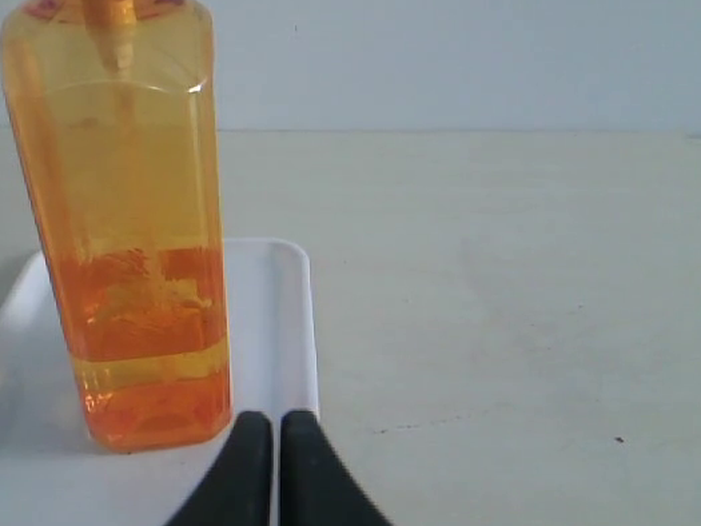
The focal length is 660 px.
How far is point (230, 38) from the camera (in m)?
0.612
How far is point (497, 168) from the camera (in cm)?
59.6
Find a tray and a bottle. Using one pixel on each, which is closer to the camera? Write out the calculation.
Tray: at (11, 501), depth ≈ 31.2 cm
Bottle: at (108, 67), depth ≈ 23.0 cm
Compare the depths: 23.0 < 31.2
Closer: bottle
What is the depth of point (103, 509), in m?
0.308
